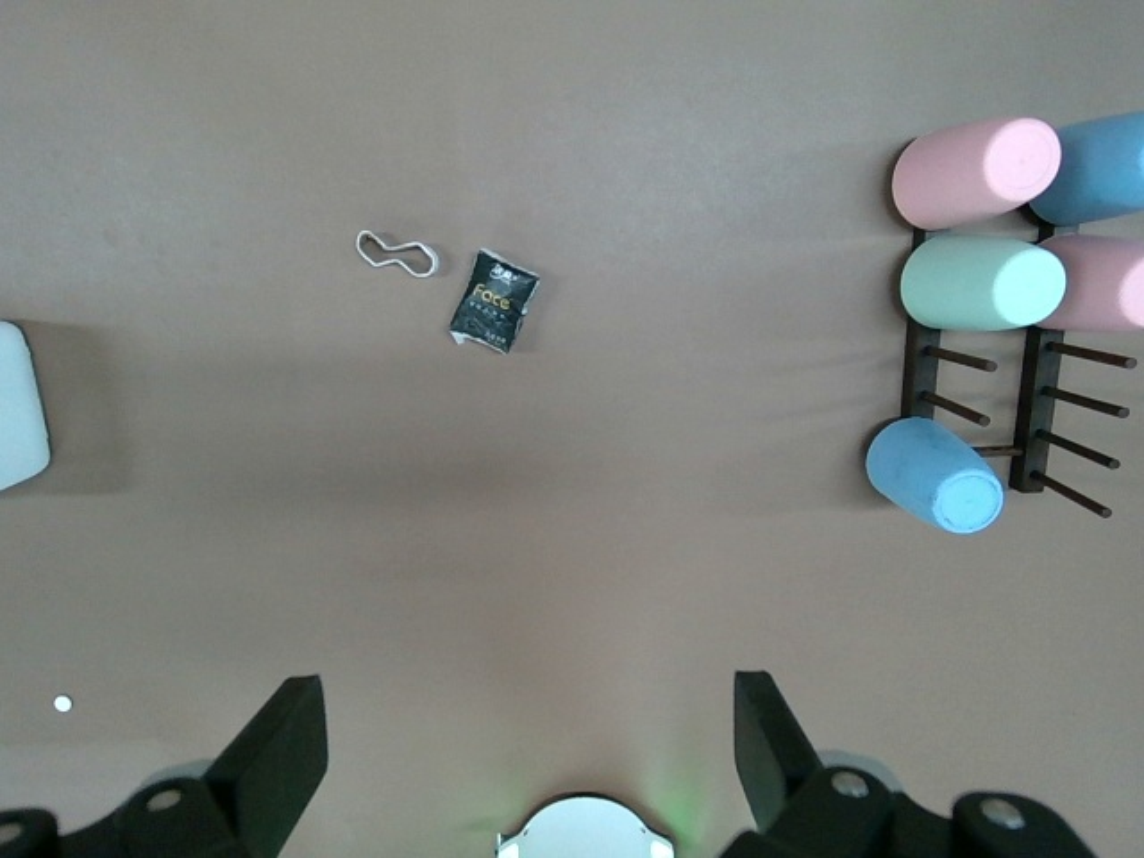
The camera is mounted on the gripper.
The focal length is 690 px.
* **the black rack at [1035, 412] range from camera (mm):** 608
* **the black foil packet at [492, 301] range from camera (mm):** 582
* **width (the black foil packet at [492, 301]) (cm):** 5.4
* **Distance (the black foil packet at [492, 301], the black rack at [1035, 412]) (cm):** 48.7
